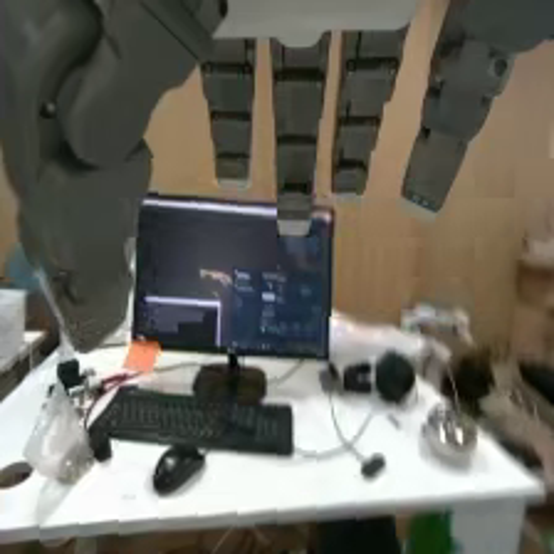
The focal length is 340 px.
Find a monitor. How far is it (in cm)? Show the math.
Location: (213, 275)
Edges: (138, 271), (330, 283)
Apparent size = √((330 − 138)² + (283 − 271)²) = 192 px
Physical size ≈ 53.7 cm
Depth = focal length × physical size / apparent size = 340 × 53.7 / 192 = 95.1 cm
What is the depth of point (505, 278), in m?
3.209
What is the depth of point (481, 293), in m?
3.193
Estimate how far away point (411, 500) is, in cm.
65.4
